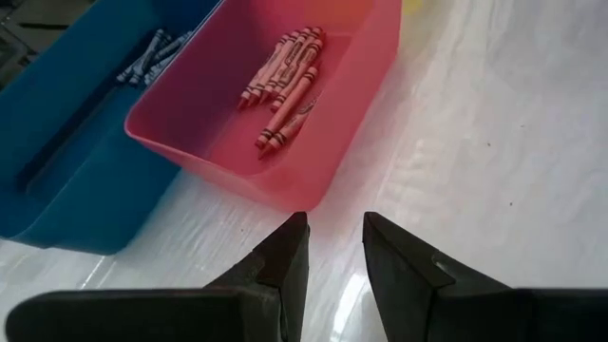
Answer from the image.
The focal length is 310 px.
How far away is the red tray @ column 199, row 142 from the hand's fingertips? I'd put it at 17.2 centimetres.
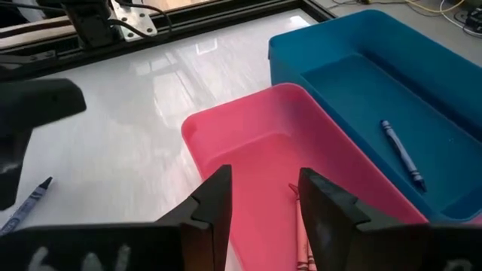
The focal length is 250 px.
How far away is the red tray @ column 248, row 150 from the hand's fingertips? I'd put it at 17.4 centimetres.
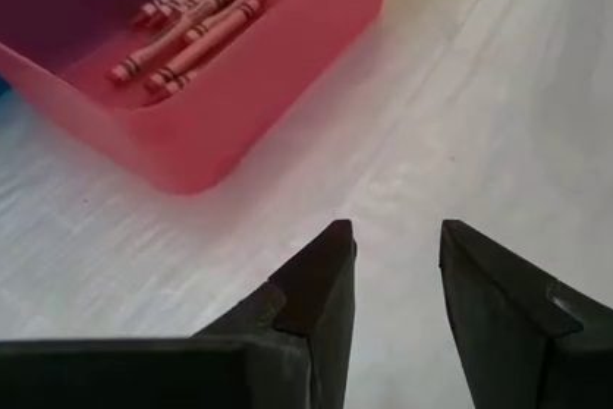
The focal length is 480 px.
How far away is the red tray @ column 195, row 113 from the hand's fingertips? I'd put it at 9.5 centimetres.
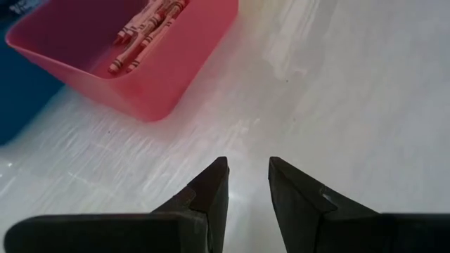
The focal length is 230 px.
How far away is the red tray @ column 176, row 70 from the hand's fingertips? I'd put it at 11.2 centimetres.
